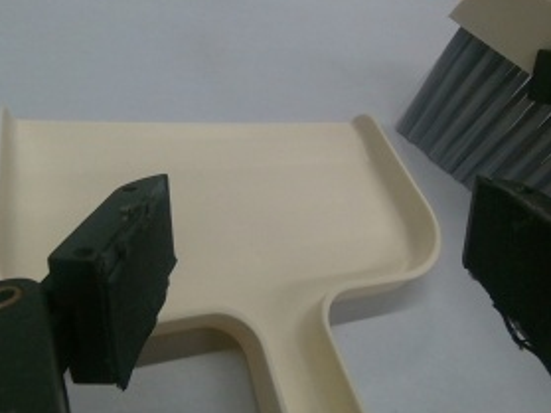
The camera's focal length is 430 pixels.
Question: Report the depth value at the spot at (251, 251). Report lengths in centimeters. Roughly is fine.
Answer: ~18cm.

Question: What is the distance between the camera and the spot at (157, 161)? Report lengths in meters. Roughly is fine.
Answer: ~0.19m.

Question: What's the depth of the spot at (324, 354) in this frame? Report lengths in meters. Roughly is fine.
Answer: ~0.15m.

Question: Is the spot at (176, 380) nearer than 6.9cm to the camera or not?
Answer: No.

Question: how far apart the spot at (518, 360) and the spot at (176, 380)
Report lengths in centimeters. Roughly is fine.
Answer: ~14cm.

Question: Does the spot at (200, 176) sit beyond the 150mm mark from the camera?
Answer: Yes.

